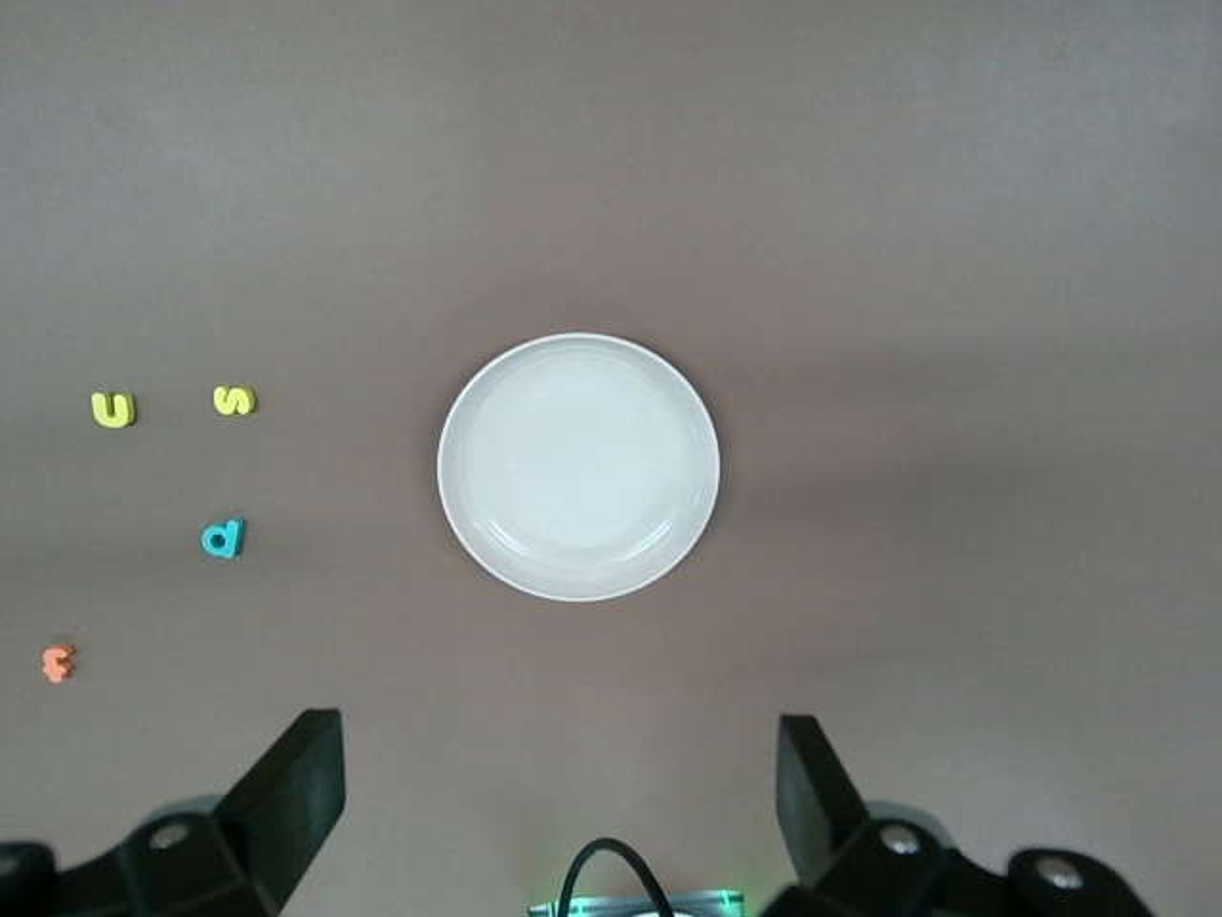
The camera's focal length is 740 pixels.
Q1. width of the beige plate located at (577, 469)? A rough figure will do.
A1. around 0.20 m

